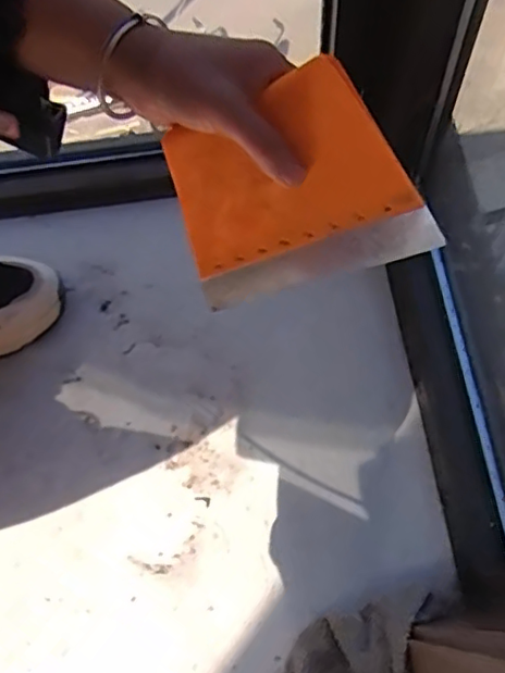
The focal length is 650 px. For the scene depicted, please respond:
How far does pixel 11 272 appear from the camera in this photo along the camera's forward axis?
620mm

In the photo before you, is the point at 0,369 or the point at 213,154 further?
the point at 0,369

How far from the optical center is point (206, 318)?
0.65 meters

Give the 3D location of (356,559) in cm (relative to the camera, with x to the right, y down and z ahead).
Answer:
(8.8, 18.9, 53.4)

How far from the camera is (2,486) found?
0.58 m

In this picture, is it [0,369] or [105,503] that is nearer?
[105,503]

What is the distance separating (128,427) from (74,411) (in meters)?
0.05

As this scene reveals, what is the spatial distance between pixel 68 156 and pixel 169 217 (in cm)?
12.8

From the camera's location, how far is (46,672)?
51.5 cm

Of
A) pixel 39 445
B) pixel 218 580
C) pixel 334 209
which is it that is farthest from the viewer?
pixel 39 445

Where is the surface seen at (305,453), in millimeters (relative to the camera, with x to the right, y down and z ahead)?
(48, 106, 578)

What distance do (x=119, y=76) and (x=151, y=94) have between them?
0.02 metres

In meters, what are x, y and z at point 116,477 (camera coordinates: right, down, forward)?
(-0.122, 0.128, 0.583)

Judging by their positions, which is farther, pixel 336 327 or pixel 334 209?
pixel 336 327

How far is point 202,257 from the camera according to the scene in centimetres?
45.0

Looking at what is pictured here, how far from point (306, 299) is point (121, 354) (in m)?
0.19

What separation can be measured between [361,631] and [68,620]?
24.2cm

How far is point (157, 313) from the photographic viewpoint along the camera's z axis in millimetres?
650

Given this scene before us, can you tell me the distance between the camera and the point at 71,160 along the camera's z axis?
693 millimetres

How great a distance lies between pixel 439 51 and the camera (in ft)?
1.68

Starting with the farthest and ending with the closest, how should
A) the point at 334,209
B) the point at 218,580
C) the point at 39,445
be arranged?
1. the point at 39,445
2. the point at 218,580
3. the point at 334,209

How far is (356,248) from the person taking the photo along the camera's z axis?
409mm

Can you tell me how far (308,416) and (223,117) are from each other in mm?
306
